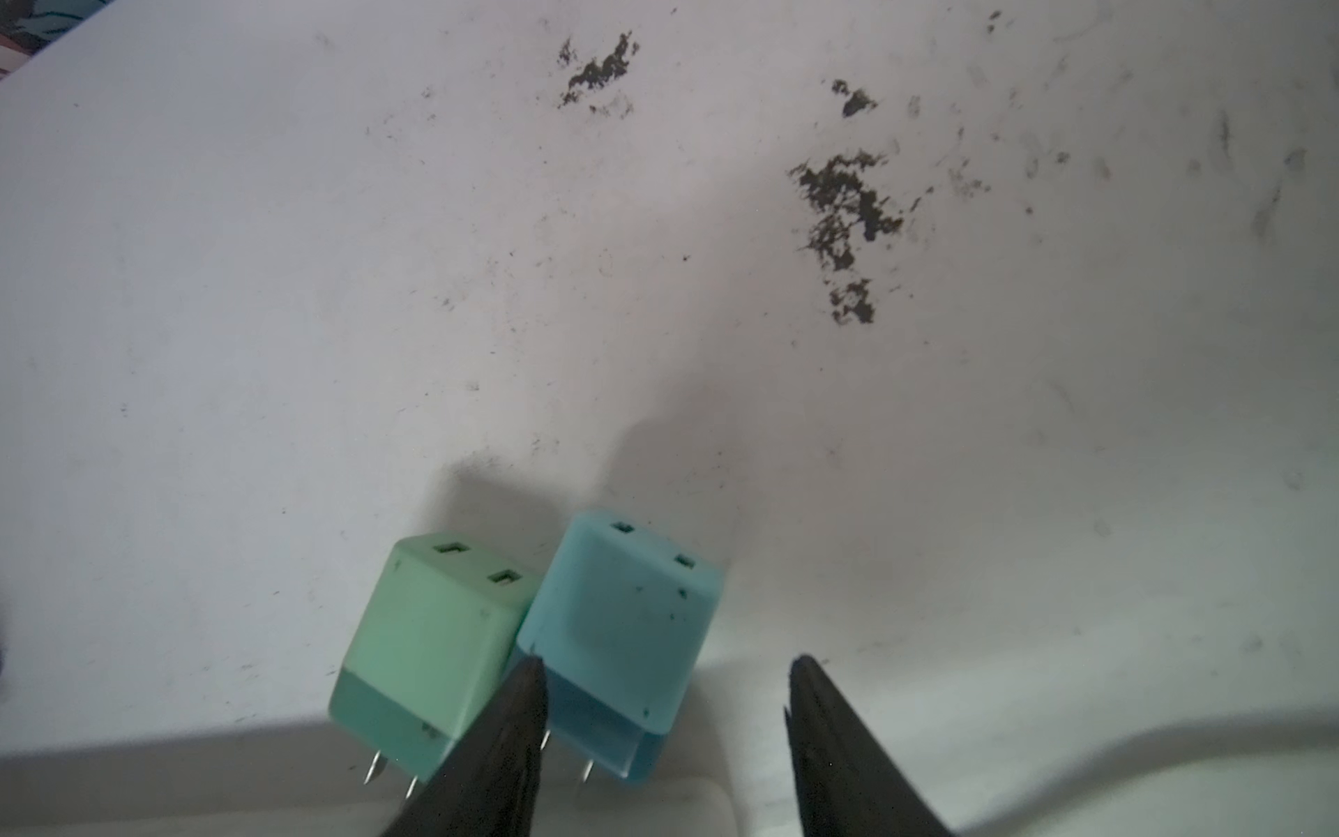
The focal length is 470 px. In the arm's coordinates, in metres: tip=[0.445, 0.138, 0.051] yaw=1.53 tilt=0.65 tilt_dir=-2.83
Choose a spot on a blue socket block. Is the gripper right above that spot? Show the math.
Blue socket block: at (621, 614)
Going straight down, the gripper lands at: (675, 658)
Gap right in the image: about -0.012 m
Gap up in the image: about 0.008 m
Image right, in the arm's axes = (cos(yaw), sin(yaw)) = (cos(1.53), sin(1.53)) = (0.041, 0.999)
Image up, in the arm's axes = (-sin(yaw), cos(yaw)) = (-0.999, 0.041)
Move = gap right * image right + gap up * image up = -0.012 * (0.041, 0.999) + 0.008 * (-0.999, 0.041) = (-0.008, -0.012) m
New position = tip + move = (0.445, 0.138) + (-0.008, -0.012) = (0.437, 0.126) m
Length of the move = sqrt((-0.008)^2 + (-0.012)^2) = 0.014 m
Lined up (within 0.02 m)? 0.014 < 0.02, so yes
